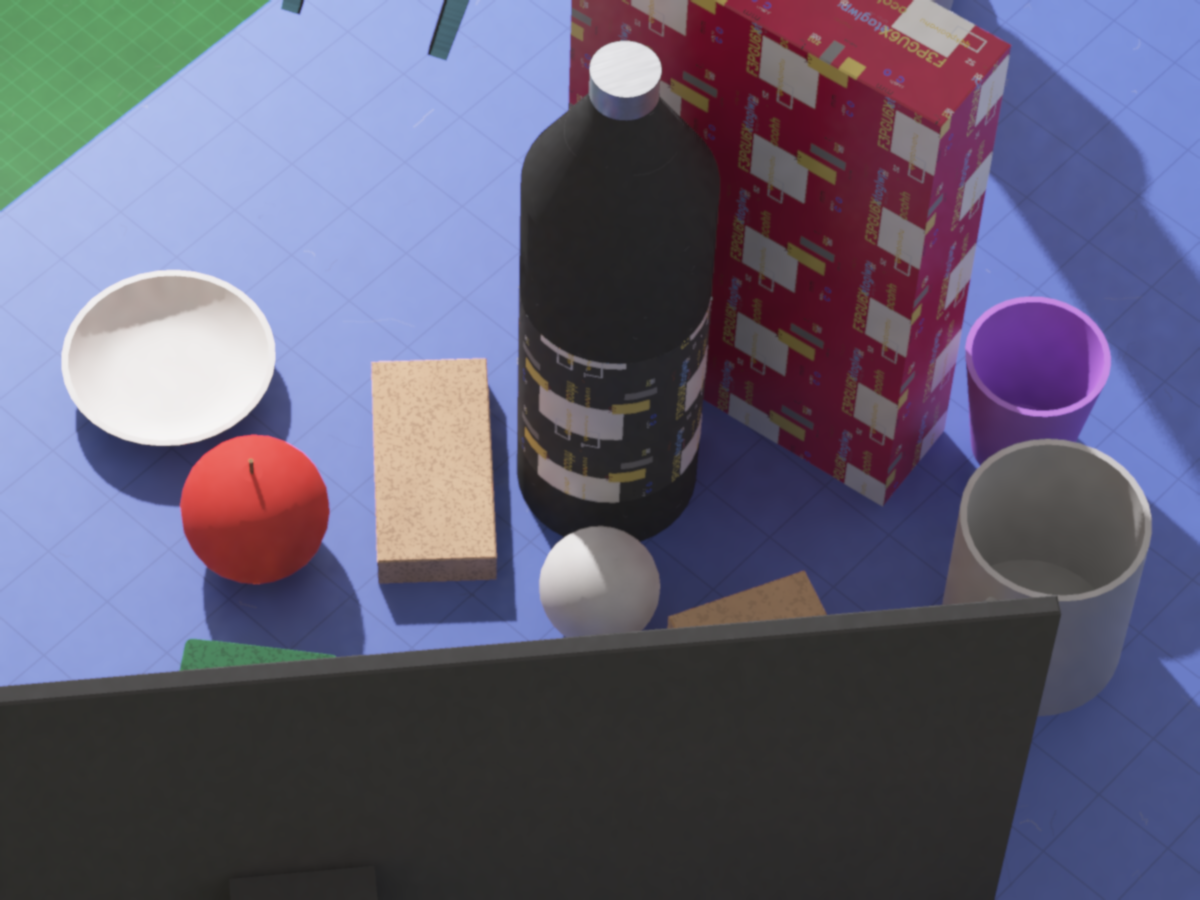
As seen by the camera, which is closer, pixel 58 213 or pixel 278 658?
pixel 278 658

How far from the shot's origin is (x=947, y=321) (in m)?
1.866

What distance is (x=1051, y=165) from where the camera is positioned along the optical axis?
2060 mm

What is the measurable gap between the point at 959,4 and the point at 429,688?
815 millimetres

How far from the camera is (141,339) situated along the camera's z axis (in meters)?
1.981

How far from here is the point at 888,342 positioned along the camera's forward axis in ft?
6.022

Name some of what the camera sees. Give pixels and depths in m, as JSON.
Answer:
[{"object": "bottle", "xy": [614, 305], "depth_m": 1.759}, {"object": "cup", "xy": [1032, 373], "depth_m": 1.956}]

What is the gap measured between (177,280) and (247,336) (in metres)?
0.046

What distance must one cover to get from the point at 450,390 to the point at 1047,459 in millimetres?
299

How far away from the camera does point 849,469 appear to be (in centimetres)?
193.6

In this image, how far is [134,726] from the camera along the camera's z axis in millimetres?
1410

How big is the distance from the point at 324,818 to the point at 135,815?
70 mm

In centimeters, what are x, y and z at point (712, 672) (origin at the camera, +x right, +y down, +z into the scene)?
(4.0, 7.9, 142.4)

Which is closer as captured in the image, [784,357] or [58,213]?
[784,357]

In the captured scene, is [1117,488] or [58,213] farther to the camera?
[58,213]

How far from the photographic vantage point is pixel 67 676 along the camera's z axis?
1879 mm

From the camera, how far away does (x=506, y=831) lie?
1.507 m

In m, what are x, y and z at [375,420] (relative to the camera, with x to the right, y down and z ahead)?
(-0.109, -0.014, 1.938)
